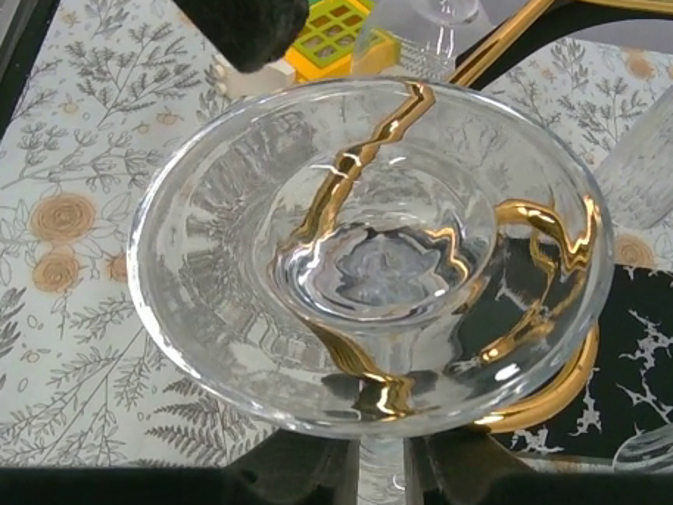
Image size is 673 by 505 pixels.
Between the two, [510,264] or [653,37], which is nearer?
[510,264]

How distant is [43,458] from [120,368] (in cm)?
6.1

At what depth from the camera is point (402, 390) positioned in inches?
2.83

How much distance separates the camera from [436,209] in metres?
0.096

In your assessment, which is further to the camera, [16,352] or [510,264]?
[16,352]

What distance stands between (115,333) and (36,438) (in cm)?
7.1

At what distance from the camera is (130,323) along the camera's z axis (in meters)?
0.363

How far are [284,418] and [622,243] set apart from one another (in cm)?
42.4

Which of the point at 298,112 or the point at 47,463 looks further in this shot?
the point at 47,463

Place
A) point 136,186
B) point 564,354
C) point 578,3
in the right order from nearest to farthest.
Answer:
point 564,354 → point 578,3 → point 136,186

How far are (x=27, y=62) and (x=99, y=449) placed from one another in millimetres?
309

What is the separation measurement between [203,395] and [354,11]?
326 millimetres

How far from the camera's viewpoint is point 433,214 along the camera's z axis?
0.313 feet

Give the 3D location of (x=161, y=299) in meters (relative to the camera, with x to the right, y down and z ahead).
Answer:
(-0.023, 0.006, 0.079)

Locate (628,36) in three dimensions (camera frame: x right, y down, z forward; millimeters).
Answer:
(300, -223, 585)

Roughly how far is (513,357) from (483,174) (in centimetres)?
3.5

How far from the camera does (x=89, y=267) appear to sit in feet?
1.248

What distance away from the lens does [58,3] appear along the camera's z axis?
51.0 centimetres

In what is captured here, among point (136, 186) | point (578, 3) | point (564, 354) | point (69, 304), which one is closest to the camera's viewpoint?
point (564, 354)

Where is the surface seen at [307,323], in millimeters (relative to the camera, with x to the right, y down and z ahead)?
(-4, 10, 79)

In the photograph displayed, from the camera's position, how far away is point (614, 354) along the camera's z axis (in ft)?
1.174

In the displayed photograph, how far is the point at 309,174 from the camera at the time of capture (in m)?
0.101

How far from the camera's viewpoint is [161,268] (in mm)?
82
